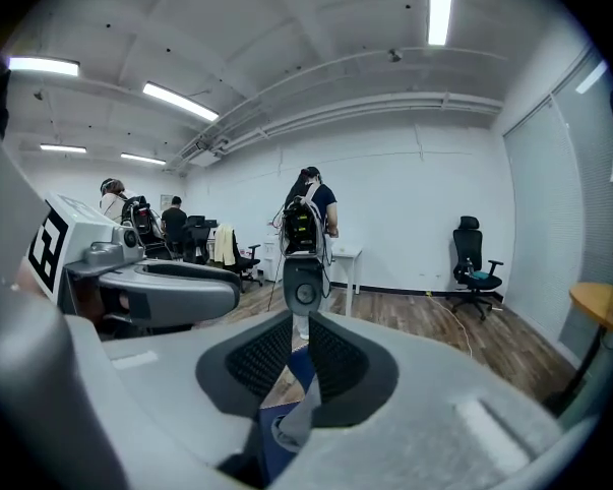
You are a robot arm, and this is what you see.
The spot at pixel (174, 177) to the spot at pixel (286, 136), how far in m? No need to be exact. roughly 4.3 meters
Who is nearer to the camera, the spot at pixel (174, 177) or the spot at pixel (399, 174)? I'd say the spot at pixel (399, 174).
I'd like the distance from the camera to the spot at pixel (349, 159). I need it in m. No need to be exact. Its depth is about 2.2 meters.
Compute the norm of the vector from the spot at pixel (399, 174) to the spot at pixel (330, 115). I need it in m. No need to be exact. I'd say 1.3 meters.
